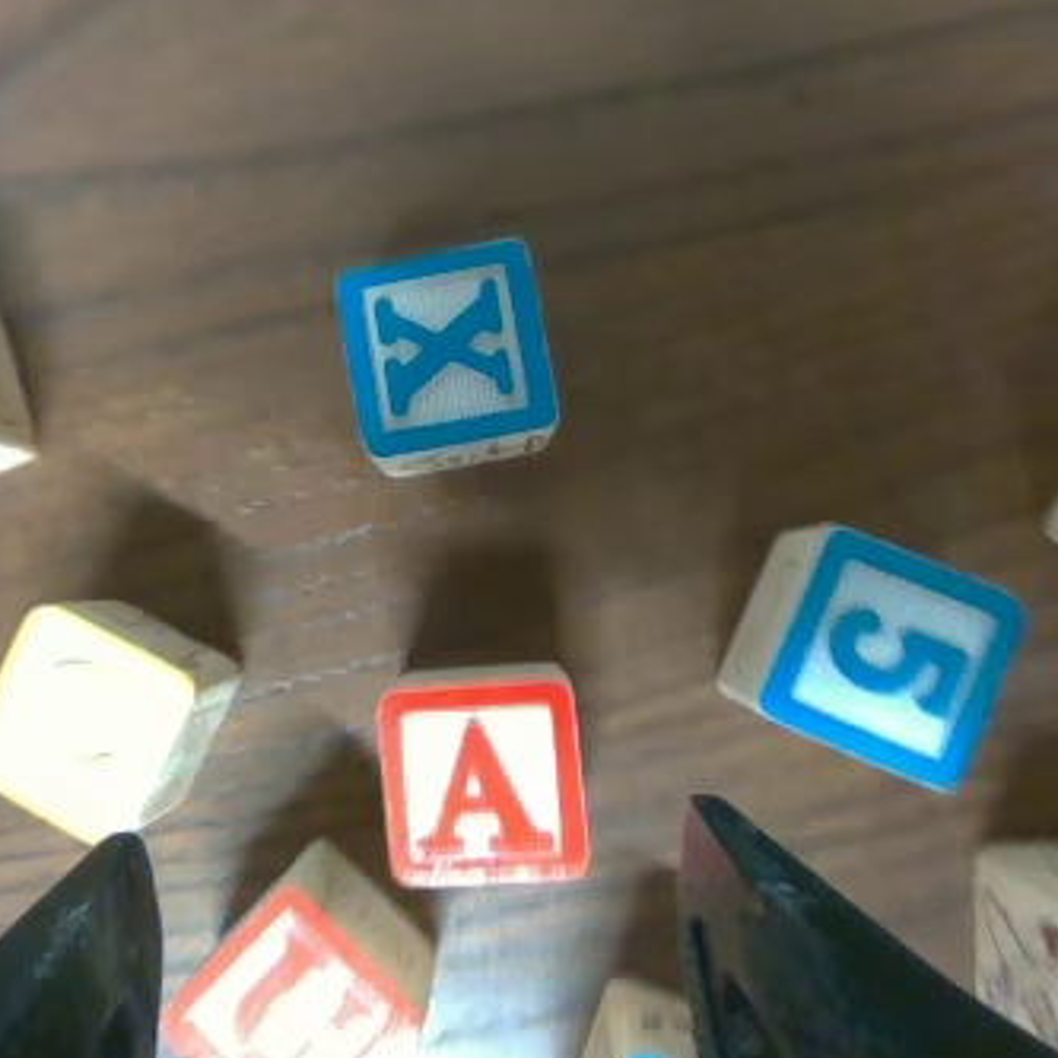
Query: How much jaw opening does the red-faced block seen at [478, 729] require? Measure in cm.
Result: Best guess: 2.9 centimeters.
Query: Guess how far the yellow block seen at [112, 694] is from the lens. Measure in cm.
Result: That's 16.1 centimeters.
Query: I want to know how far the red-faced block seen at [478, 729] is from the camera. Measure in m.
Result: 0.154 meters.
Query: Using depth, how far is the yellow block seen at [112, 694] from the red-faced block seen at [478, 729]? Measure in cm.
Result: About 5.7 centimeters, straight-line.
